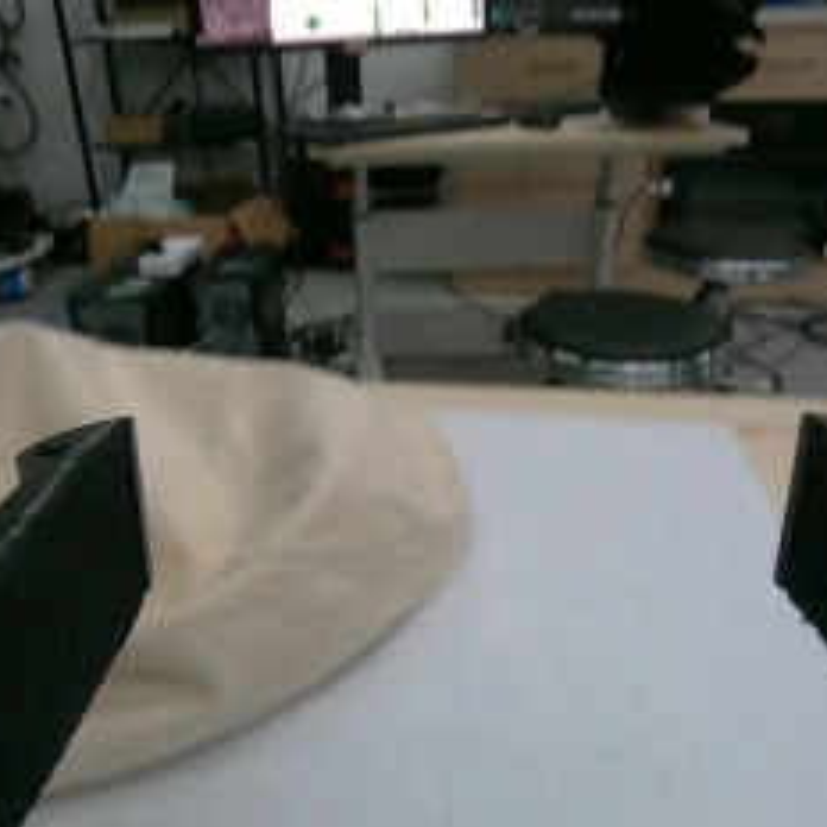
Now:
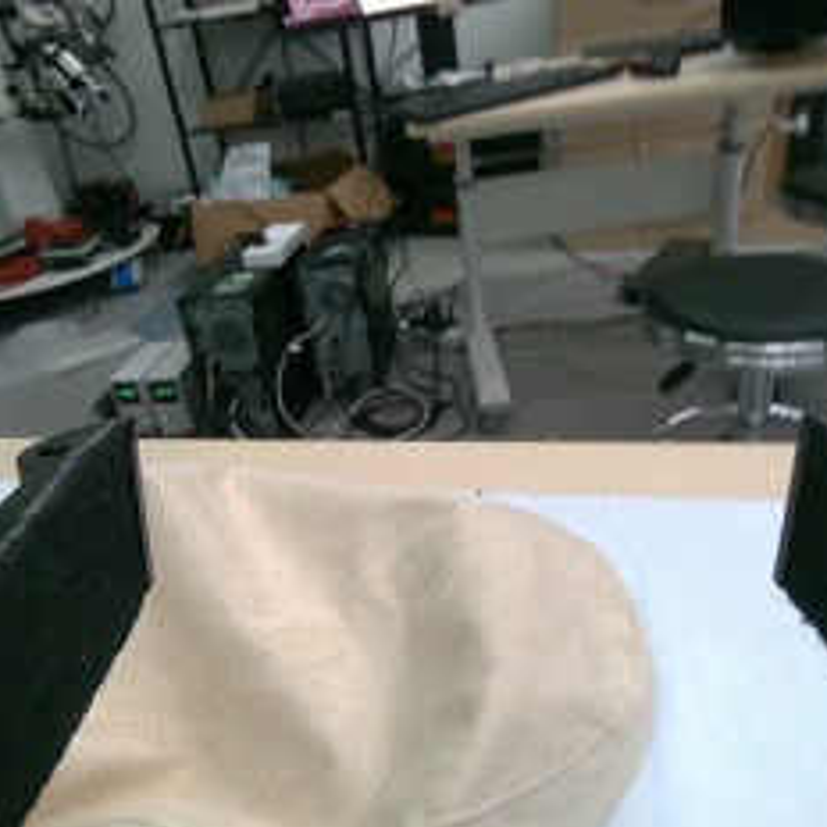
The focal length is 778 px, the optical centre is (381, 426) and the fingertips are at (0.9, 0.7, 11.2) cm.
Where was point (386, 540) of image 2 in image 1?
[249, 399]
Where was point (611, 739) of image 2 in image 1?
[424, 540]
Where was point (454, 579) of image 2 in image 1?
[302, 418]
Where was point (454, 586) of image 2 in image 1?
[302, 422]
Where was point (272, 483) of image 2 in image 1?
[151, 359]
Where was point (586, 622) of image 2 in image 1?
[413, 459]
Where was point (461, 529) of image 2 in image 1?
[314, 386]
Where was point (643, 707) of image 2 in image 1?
[455, 525]
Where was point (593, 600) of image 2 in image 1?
[422, 449]
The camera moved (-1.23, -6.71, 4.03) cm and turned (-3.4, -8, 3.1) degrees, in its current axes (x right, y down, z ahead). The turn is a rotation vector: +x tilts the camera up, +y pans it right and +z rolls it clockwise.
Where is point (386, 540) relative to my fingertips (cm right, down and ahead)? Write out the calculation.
Match in image 1: (249, 399)
Lens distortion: small
Without the rotation = (249, 399) rotated by (3.4, 8, -3.1) degrees = (356, 357)
Shift in y = 357 - 540 = -183 px
Pixels from centre = 357 - 426 = -69 px
Depth = (focal length * move down - pixels from centre * move ahead) / shift = (778 * (-6.71) - (-69) * 4.03) / (-183) = (-5220.38 - (-278.07)) / (-183) = -4942.31 / (-183) = 27.0 cm
Right of the camera = (x - centre x) * depth / focal length = (386 - 381) * 27.0 / 778 = 0.2 cm
Down from the camera = (y - centre y) * depth / focal length = (540 - 426) * 27.0 / 778 = 4.0 cm
From the fingertips = (right, down, depth) - fingertips = (0.2, 4.0, 27.0) - (0.9, 0.7, 11.2) = (-0.7, 3.3, 15.8) cm
Between the fingers? no
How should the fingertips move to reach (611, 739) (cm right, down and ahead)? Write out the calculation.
Match in image 1: (424, 540)
Lens distortion: small
Without the rotation = (424, 540) rotated by (3.4, 8, -3.1) degrees = (539, 489)
Shift in y = 489 - 739 = -250 px
Pixels from centre = 489 - 426 = 63 px
Depth = (focal length * move down - pixels from centre * move ahead) / shift = (778 * (-6.71) - 63 * 4.03) / (-250) = (-5220.38 - 253.89) / (-250) = -5474.27 / (-250) = 21.9 cm
Right of the camera = (x - centre x) * depth / focal length = (611 - 381) * 21.9 / 778 = 6.5 cm
Down from the camera = (y - centre y) * depth / focal length = (739 - 426) * 21.9 / 778 = 8.8 cm
From the fingertips = (right, down, depth) - fingertips = (6.5, 8.8, 21.9) - (0.9, 0.7, 11.2) = (5.6, 8.1, 10.7) cm
Between the fingers? no
